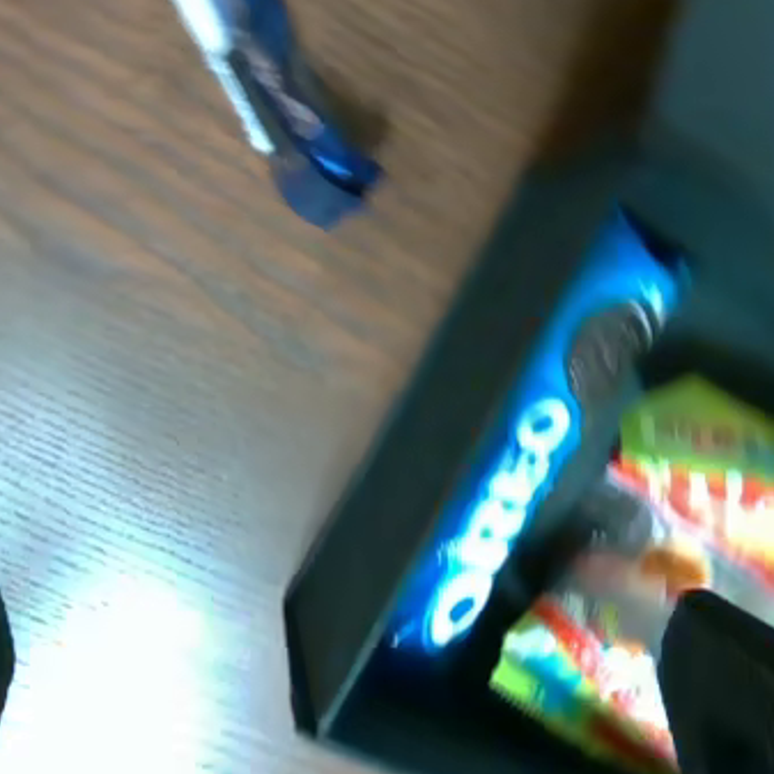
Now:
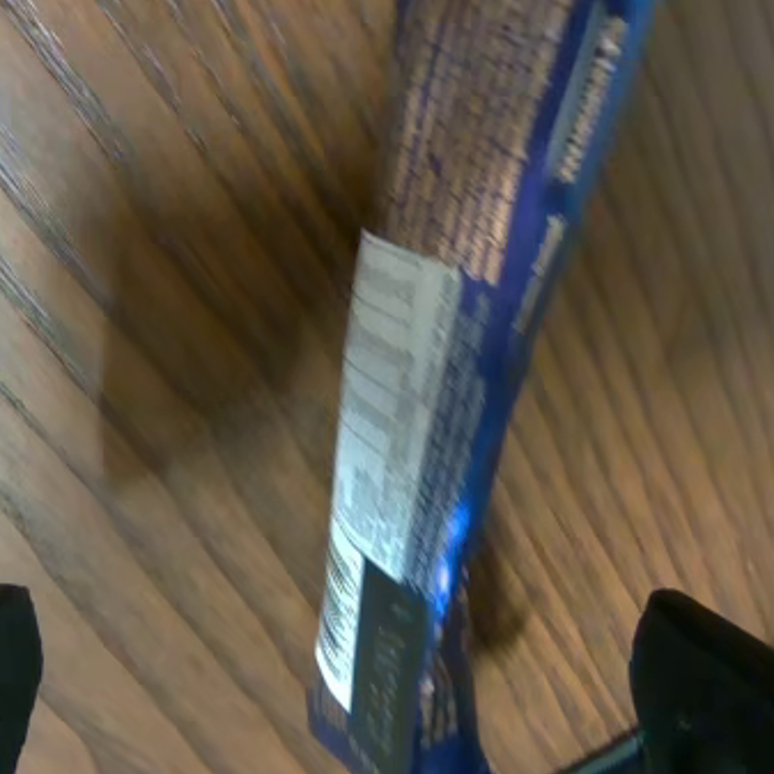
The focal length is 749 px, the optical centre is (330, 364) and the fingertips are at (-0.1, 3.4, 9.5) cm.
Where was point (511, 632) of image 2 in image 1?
[383, 130]
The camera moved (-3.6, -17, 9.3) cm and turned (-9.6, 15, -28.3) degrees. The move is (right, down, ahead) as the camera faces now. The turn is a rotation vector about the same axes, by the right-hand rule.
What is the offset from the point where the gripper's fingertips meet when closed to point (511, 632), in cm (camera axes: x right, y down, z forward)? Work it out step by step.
Same point in image 1: (383, 130)
Lens distortion: small
Without the rotation = (383, 130) rotated by (9.6, -15, 28.3) degrees = (334, -2)
Parallax in y = -2 - 632 = -634 px
Pixels from centre = -2 - 364 = -366 px
Depth = (focal length * move down - pixels from centre * move ahead) / parallax = (749 * (-17) - (-366) * 9.3) / (-634) = (-12733 - (-3403.8)) / (-634) = -9329.2 / (-634) = 14.7 cm
Right of the camera = (x - centre x) * depth / focal length = (511 - 330) * 14.7 / 749 = 3.6 cm
Down from the camera = (y - centre y) * depth / focal length = (632 - 364) * 14.7 / 749 = 5.3 cm
From the fingertips = (right, down, depth) - fingertips = (3.6, 5.3, 14.7) - (-0.1, 3.4, 9.5) = (3.7, 1.9, 5.2) cm
Would the fingertips close on that exact spot? no
